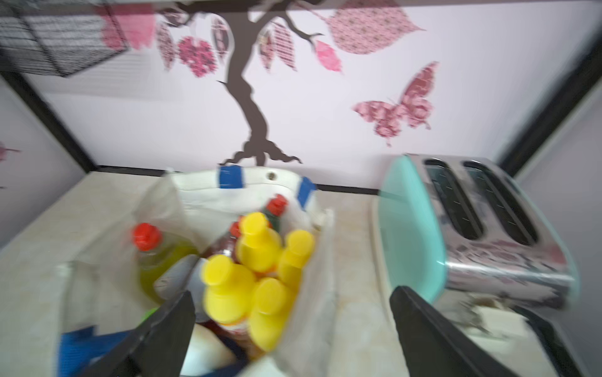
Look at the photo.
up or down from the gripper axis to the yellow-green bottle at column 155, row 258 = down
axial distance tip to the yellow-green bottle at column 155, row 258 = 0.158 meters
